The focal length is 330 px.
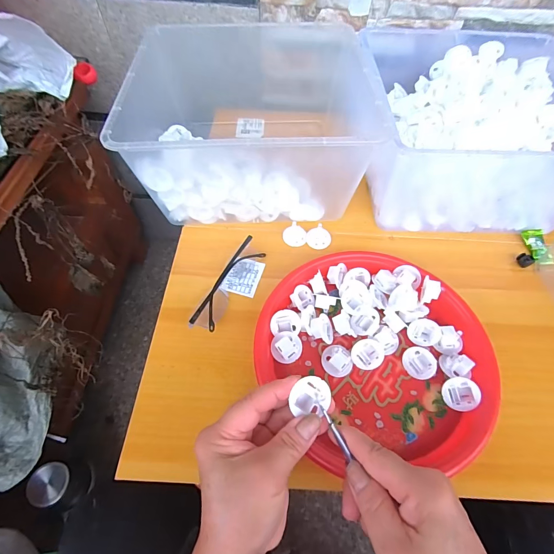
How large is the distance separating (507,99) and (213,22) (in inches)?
18.68

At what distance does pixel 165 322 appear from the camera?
1.195 feet

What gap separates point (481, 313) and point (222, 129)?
486 mm

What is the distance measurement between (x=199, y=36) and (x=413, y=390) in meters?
0.610

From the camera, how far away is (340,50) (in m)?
0.488

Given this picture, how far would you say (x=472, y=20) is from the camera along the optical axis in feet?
1.667

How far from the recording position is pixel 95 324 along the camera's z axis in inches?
29.41

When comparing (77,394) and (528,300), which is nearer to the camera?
(528,300)

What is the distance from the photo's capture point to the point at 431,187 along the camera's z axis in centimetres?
44.5

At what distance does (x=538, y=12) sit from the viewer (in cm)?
48.9

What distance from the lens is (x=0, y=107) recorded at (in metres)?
0.472

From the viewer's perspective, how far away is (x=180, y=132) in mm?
488

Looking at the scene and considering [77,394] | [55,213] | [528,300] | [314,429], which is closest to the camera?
[314,429]

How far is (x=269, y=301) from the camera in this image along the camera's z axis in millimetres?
361

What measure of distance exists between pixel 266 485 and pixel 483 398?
232 mm

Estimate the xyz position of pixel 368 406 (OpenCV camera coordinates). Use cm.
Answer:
(9.1, 12.9, 32.4)

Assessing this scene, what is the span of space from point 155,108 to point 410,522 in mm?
531

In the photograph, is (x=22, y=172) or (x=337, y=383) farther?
(x=22, y=172)

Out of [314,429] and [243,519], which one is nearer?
[243,519]

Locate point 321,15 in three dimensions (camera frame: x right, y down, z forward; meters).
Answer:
(0.071, -0.421, 0.525)

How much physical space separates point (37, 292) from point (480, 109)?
0.764 meters

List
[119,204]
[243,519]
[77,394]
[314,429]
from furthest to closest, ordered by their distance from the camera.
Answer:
1. [119,204]
2. [77,394]
3. [314,429]
4. [243,519]

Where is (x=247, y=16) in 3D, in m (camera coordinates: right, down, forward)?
(-0.049, -0.430, 0.538)
